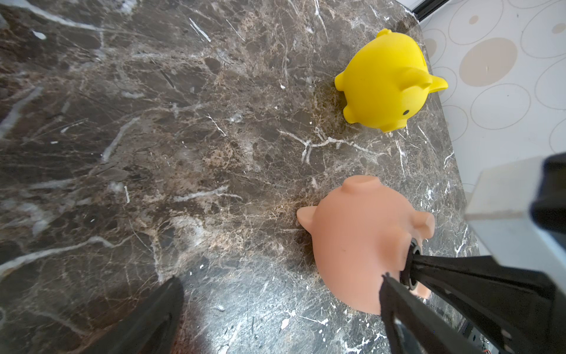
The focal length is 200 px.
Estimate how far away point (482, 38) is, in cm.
51.3
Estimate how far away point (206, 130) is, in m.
0.192
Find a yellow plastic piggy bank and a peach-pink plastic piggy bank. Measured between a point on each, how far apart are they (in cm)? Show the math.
Yellow plastic piggy bank: pixel (386, 83), depth ≈ 24.5 cm
Peach-pink plastic piggy bank: pixel (364, 223), depth ≈ 16.5 cm
Offset across the image ≈ 15.7 cm
Depth offset = 24.5 - 16.5 = 8.0 cm
Distance = √(offset across the image² + depth offset²) = √(15.7² + 8.0²) = 17.6 cm
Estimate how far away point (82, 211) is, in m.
0.137
